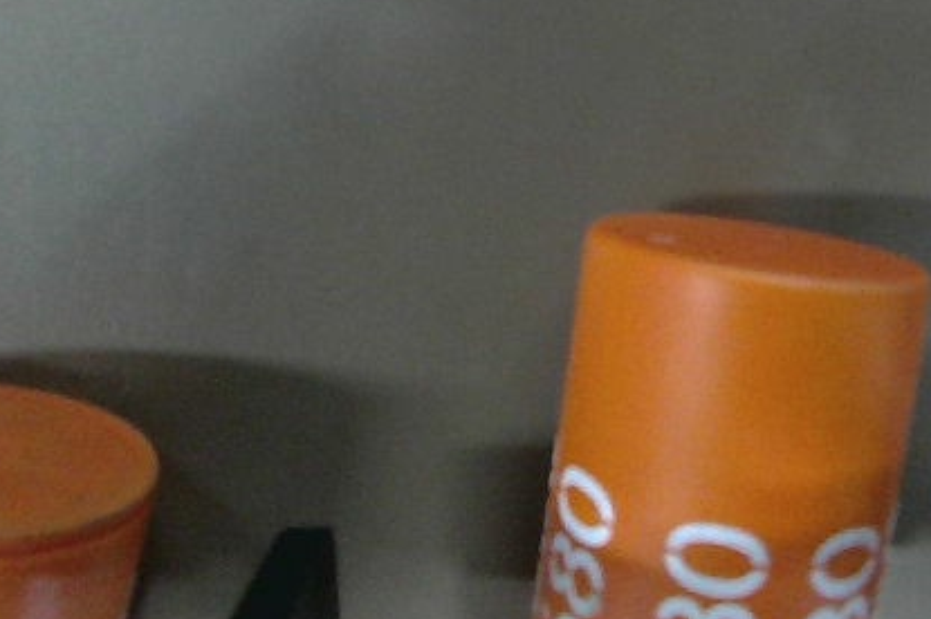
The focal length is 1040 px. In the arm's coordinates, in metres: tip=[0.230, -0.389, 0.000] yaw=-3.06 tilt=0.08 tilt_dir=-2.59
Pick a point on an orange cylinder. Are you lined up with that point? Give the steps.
Orange cylinder: at (745, 355)
Spot straight below the gripper: (660, 540)
Gap right in the picture ~ 0.004 m
Gap up in the picture ~ 0.040 m
Picture right, in the arm's axes = (cos(yaw), sin(yaw)) = (cos(-3.06), sin(-3.06)) = (-0.997, -0.082)
Picture up, in the arm's axes = (-sin(yaw), cos(yaw)) = (0.082, -0.997)
Move = gap right * picture right + gap up * picture up = 0.004 * (-0.997, -0.082) + 0.040 * (0.082, -0.997) = (-0.001, -0.040) m
Goal = tip + move = (0.230, -0.389) + (-0.001, -0.040) = (0.229, -0.429) m
Distance to move = sqrt((-0.001)**2 + (-0.040)**2) = 0.040 m
Lined up (within 0.02 m)? 0.040 >= 0.02, so no
